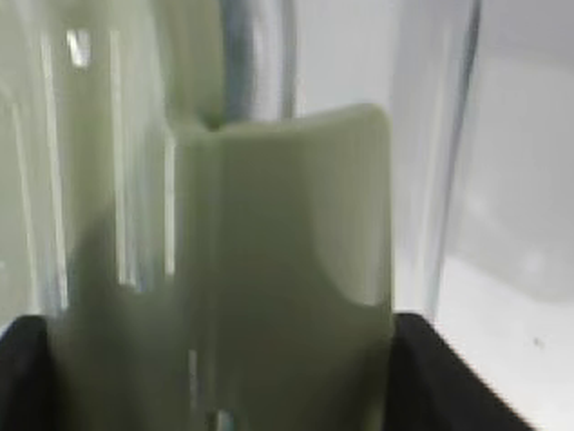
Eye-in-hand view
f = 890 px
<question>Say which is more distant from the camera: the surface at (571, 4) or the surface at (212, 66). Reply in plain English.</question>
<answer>Seen from the camera, of the surface at (571, 4) and the surface at (212, 66) the further one is the surface at (571, 4).</answer>
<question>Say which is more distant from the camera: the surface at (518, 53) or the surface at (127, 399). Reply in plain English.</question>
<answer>Seen from the camera, of the surface at (518, 53) and the surface at (127, 399) the further one is the surface at (518, 53).</answer>
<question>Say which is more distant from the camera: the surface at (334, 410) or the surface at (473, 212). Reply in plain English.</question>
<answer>Seen from the camera, of the surface at (334, 410) and the surface at (473, 212) the further one is the surface at (473, 212).</answer>
